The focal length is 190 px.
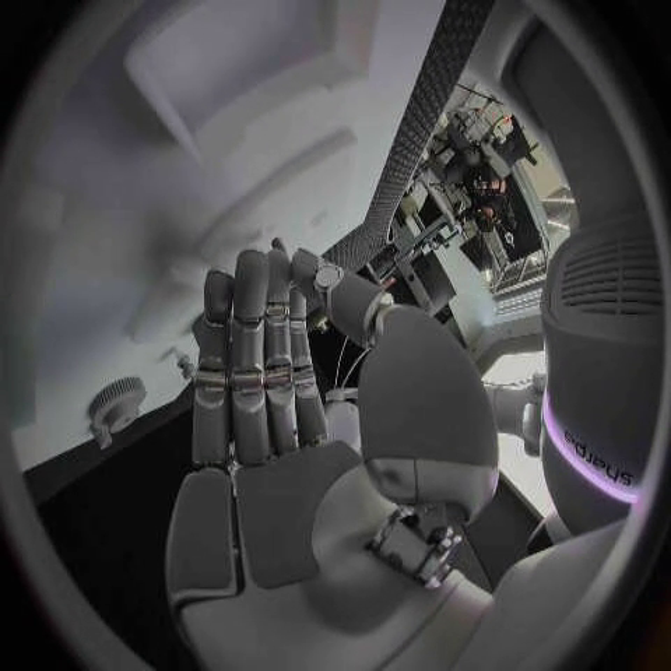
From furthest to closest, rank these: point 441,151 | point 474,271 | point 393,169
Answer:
point 474,271 → point 441,151 → point 393,169

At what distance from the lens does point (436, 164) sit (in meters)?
1.57

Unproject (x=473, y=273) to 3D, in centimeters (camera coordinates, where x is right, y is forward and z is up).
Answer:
(246.5, 264.3, 85.6)

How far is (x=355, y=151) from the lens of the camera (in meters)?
0.11

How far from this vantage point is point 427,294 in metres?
1.11

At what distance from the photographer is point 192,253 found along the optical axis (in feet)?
0.28

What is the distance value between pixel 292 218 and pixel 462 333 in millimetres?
3745

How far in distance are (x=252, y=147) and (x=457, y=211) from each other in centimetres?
256.8

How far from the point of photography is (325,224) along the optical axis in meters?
0.18

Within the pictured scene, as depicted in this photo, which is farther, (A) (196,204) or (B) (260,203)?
(B) (260,203)

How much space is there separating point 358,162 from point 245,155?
96 mm

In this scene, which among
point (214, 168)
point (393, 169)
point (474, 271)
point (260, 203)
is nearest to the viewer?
point (214, 168)

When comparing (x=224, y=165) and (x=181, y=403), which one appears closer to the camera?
(x=224, y=165)

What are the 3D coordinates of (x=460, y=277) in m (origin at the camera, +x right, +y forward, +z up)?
(2.244, 2.744, 0.797)

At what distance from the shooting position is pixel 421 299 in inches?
43.85

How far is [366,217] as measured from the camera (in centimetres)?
25.4

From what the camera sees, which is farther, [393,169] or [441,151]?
[441,151]

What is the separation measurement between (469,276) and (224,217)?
3.66 meters

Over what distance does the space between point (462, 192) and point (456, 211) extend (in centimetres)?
33.1

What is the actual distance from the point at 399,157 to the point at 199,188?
0.629 ft

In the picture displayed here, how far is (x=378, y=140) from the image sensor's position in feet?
0.37

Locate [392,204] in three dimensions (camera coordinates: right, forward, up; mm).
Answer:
(104, 281, 178)

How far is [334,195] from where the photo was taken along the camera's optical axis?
0.14 metres
